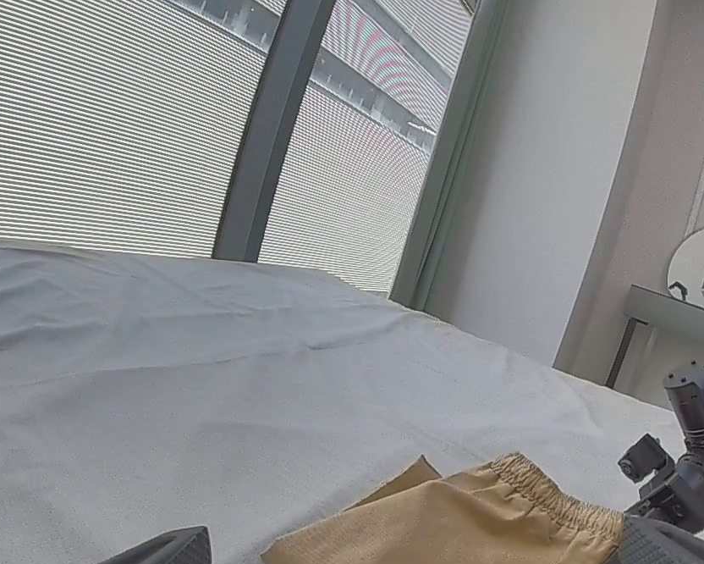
Is the spot at pixel (x=35, y=450) set back farther from the camera than the spot at pixel (x=599, y=47)?
=> Nope.
How far away does the spot at pixel (x=49, y=507) sit from the point where this was shot (inches)? Use a full sentence.
=> The distance between the lens and the spot at pixel (x=49, y=507) is 9.7 inches.
The spot at pixel (x=651, y=493) and the spot at pixel (x=599, y=47): distance (inches)? Use a full sentence.
=> The Euclidean distance from the spot at pixel (x=651, y=493) to the spot at pixel (x=599, y=47) measures 90.4 inches.
Which is the closer of the two, the spot at pixel (x=615, y=57) or the spot at pixel (x=91, y=216)? Use a full sentence.
=> Between the spot at pixel (x=91, y=216) and the spot at pixel (x=615, y=57), the nearer to the camera turns out to be the spot at pixel (x=91, y=216).
Depth reading at the spot at pixel (x=251, y=8) (inches)? Use a full sentence.
=> Measured from the camera, the spot at pixel (x=251, y=8) is 52.8 inches away.
How far into the scene is the spot at pixel (x=651, y=493), counting from the camera (inches)? Use a full sentence.
=> In camera coordinates, the spot at pixel (x=651, y=493) has a depth of 11.8 inches.
